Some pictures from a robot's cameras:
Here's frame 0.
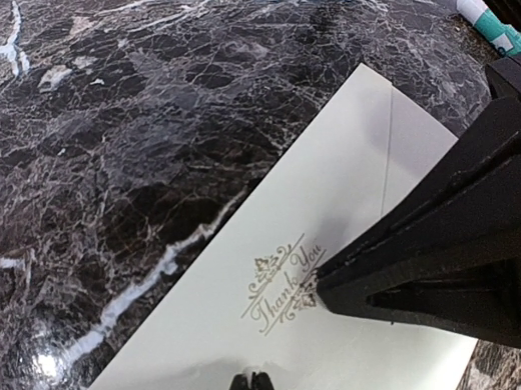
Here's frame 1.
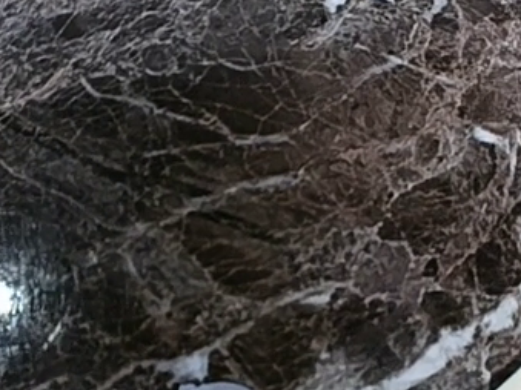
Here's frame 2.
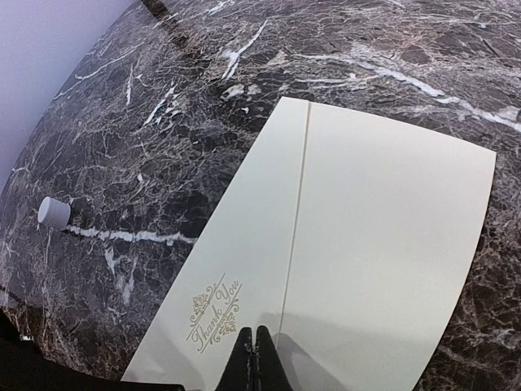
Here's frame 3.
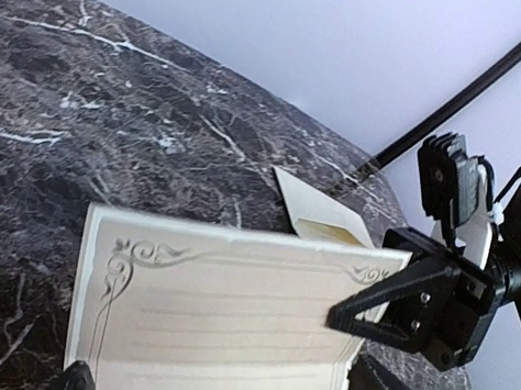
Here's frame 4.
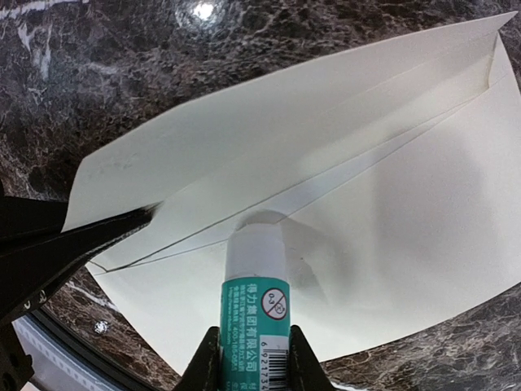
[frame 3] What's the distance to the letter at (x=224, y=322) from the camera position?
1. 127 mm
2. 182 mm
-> 2
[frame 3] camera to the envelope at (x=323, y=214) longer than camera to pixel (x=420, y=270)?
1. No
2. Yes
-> 2
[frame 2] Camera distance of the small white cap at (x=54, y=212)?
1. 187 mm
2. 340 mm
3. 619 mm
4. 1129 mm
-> 1
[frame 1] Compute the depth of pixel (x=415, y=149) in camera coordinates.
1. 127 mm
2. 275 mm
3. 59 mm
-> 1
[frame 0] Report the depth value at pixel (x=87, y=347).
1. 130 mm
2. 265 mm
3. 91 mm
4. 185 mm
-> 3
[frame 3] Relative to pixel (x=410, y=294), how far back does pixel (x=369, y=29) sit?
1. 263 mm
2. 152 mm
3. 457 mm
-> 3
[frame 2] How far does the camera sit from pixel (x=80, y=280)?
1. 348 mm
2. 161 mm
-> 2
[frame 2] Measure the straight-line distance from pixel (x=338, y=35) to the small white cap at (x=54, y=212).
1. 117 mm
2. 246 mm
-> 2
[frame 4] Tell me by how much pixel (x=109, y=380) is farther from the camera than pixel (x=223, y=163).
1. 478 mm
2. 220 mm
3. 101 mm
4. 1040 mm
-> 3
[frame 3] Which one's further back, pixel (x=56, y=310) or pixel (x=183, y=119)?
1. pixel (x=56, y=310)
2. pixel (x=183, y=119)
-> 2
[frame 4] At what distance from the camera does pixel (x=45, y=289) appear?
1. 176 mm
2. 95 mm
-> 2
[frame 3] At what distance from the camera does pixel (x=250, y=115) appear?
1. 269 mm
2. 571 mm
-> 2
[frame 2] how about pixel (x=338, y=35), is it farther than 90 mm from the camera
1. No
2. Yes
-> 2
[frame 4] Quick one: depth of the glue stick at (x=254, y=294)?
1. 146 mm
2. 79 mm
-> 2
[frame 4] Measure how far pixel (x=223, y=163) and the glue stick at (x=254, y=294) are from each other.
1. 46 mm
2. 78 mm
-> 1
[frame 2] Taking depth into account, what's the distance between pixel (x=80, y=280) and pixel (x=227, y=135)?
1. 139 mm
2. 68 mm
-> 1
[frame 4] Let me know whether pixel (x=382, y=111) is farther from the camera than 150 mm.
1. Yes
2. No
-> 2
